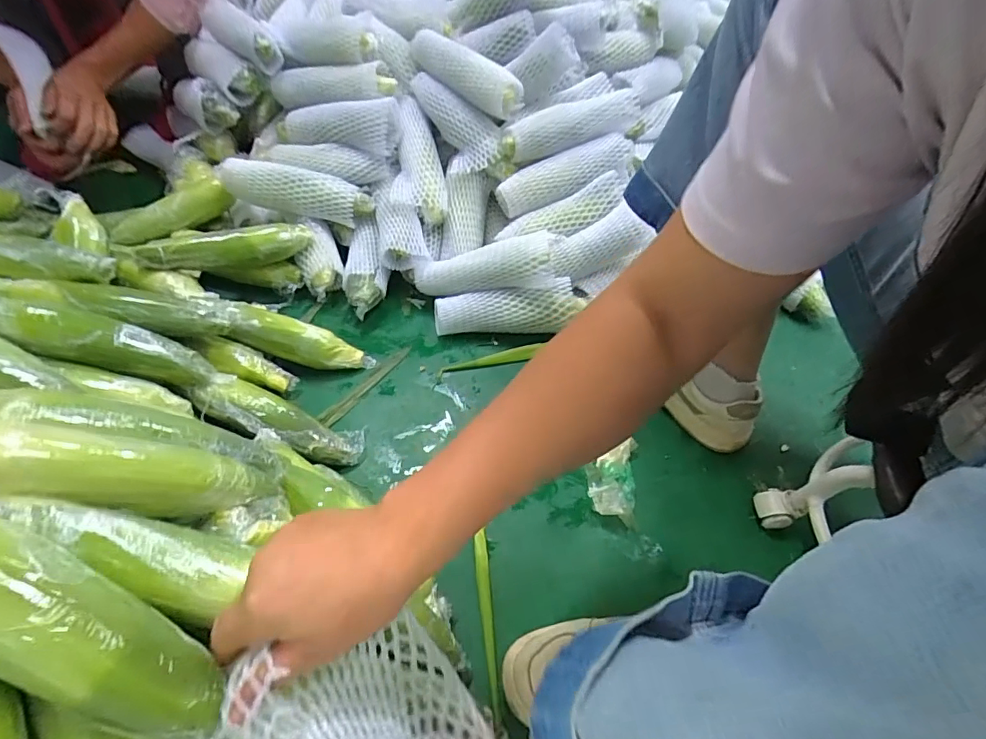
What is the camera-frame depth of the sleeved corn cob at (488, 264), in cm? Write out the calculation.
Opposite edges: (414, 274), (561, 242)
Real span across the view ≈ 23.1 cm
Span in the image = √((561 - 414)² + (274 - 242)²) = 150 px
Focal length ≈ 480 px
Distance = focal length · real span / span in the image = 480 · 23.1 / 150 = 73.9 cm
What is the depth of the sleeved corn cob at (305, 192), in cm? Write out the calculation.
Opposite edges: (217, 175), (373, 208)
Real span across the view ≈ 26.0 cm
Span in the image = √((373 - 217)² + (208 - 175)²) = 159 px
Distance = focal length · real span / span in the image = 480 · 26.0 / 159 = 78.5 cm
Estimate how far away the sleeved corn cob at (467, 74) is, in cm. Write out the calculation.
Opposite edges: (414, 36), (521, 107)
Real span across the view ≈ 20.8 cm
Span in the image = √((521 - 414)² + (107 - 36)²) = 128 px
Distance = focal length · real span / span in the image = 480 · 20.8 / 128 = 78.0 cm
